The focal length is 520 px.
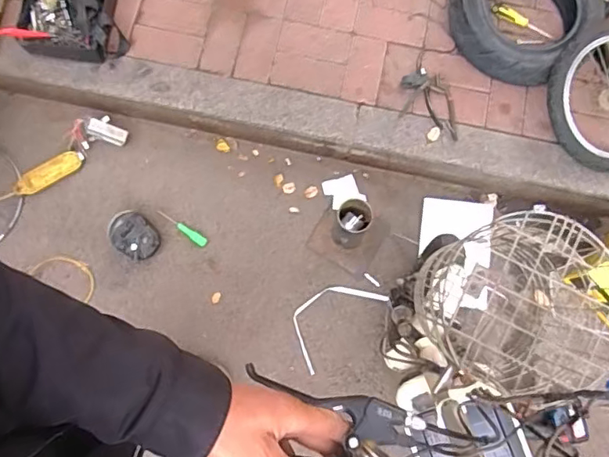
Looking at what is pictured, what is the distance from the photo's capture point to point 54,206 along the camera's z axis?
144.3cm

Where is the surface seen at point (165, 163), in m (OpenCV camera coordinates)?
(-0.394, -0.183, 1.484)

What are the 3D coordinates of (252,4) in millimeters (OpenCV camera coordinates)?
(-145, -625, 1460)

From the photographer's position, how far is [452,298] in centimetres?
97.6

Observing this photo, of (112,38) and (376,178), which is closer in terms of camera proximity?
(112,38)

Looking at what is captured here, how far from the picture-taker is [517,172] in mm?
1379

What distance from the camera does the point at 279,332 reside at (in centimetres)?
139.8

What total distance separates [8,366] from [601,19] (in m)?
1.521

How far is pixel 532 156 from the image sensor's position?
138.4 centimetres

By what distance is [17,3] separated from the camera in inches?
56.59

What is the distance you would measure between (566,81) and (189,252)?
1.059 m

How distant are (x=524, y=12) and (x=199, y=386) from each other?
148.6 cm

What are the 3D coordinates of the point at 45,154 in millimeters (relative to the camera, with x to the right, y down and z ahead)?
(-733, -209, 1481)

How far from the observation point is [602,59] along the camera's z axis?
4.489ft

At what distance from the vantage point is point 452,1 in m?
1.444

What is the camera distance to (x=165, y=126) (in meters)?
1.508

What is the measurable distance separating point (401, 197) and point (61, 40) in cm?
100.9

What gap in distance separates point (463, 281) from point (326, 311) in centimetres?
53.8

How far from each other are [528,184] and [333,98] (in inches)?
22.58
